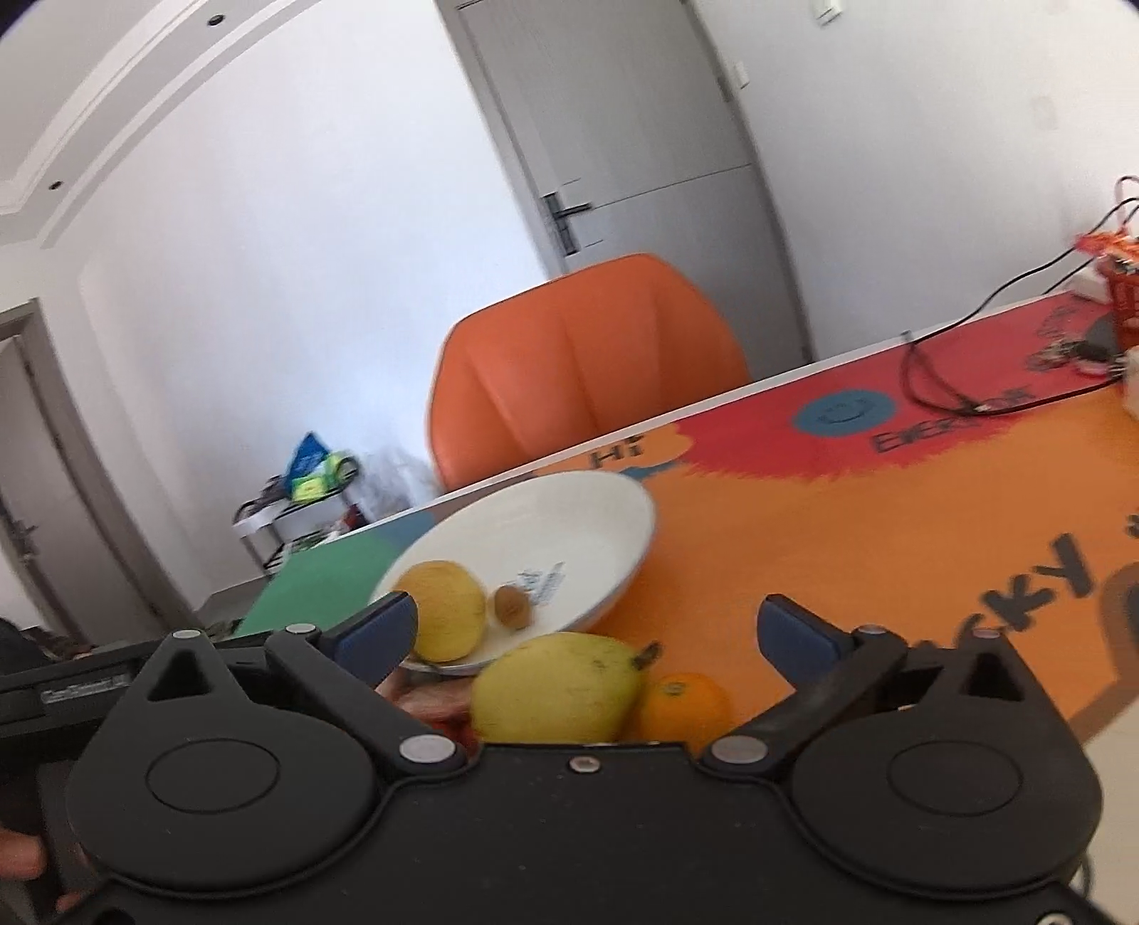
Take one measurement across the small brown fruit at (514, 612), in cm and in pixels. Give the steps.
Physical size: about 2.9 cm
Endpoints: (504, 585), (521, 629)
Apparent size = sqrt((521 - 504)^2 + (629 - 585)^2) = 47 px
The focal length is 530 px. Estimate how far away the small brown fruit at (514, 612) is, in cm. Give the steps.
Depth = focal length * physical size / apparent size = 530 * 2.9 / 47 = 32.7 cm
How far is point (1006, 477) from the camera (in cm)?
26.1
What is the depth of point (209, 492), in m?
2.100
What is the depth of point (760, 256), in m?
1.787
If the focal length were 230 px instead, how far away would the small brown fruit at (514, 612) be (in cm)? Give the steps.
Depth = focal length * physical size / apparent size = 230 * 2.9 / 47 = 14.2 cm
